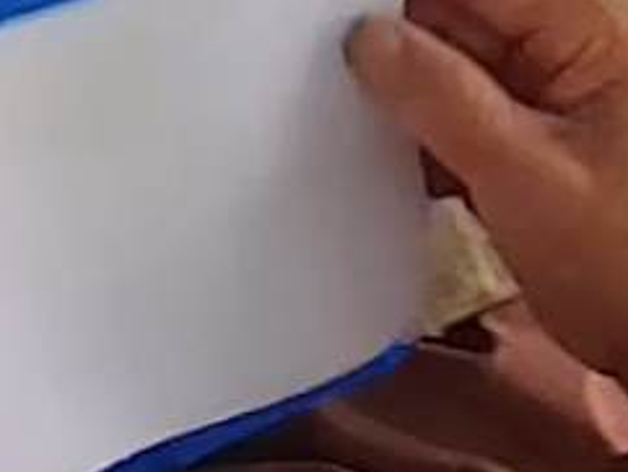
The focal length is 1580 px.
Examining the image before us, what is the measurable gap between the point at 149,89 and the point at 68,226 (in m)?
0.040

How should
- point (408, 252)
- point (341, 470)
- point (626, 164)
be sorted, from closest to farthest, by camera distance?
point (626, 164) → point (408, 252) → point (341, 470)

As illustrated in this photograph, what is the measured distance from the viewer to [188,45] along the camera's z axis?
0.399 meters

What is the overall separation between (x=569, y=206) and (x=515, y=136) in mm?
22

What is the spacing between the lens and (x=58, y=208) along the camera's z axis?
15.53 inches

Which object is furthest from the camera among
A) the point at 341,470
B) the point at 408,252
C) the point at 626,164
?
the point at 341,470

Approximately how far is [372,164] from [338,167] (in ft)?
0.035

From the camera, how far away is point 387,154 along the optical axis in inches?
16.77

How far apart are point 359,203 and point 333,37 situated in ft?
0.145

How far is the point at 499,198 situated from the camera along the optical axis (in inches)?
16.14

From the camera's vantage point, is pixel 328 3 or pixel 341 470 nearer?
pixel 328 3

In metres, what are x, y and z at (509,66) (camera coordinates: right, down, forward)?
(0.051, -0.044, 0.423)

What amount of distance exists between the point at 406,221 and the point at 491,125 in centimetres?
4.2

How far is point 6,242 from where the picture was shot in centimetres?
39.1

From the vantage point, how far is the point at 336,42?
0.413 meters

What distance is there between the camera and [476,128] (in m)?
0.406

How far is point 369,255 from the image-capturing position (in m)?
0.424

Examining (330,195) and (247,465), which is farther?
(247,465)

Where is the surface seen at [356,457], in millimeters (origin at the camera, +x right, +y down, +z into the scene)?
(16, 81, 577)

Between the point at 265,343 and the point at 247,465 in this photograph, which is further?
the point at 247,465

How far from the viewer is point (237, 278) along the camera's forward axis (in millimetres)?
408

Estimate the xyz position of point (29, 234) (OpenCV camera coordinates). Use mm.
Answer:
(-71, 0, 393)

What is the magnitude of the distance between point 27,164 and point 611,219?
0.476ft
